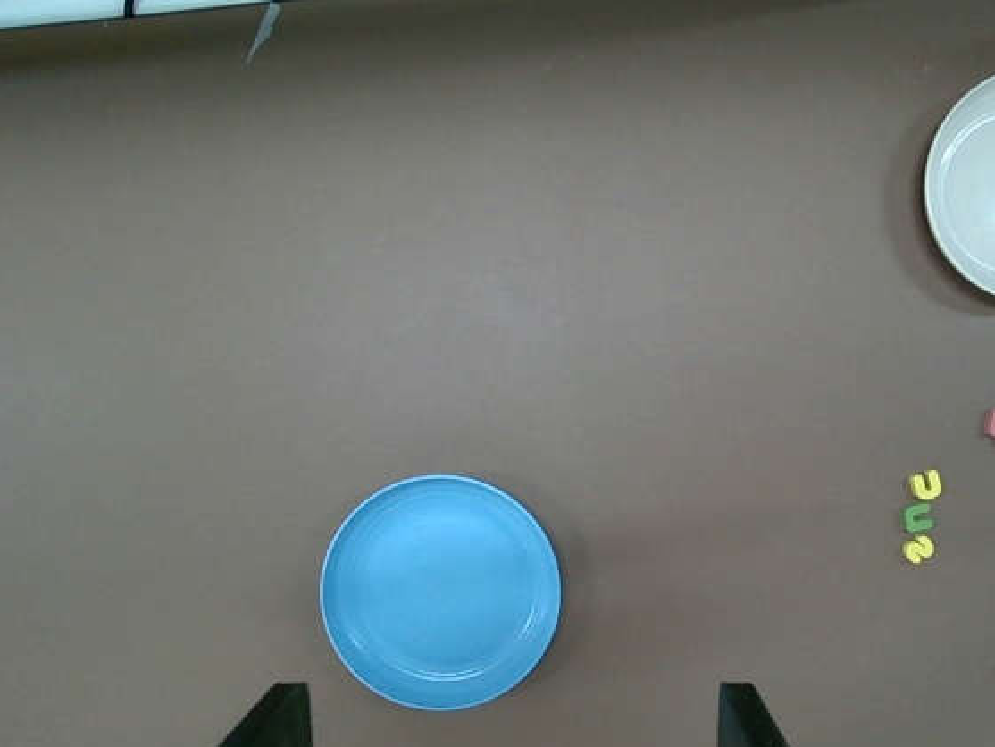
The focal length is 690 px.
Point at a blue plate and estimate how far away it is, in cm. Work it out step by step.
Location: (438, 574)
Opposite edges: (320, 593), (560, 593)
Size in pixels = 560 − 320 = 240 px
Actual size ≈ 19.8 cm
Distance = focal length × actual size ÷ size in pixels = 690 × 19.8 ÷ 240 = 56.9 cm
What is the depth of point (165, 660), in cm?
58.9
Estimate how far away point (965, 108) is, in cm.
58.5
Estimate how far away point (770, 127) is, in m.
0.590
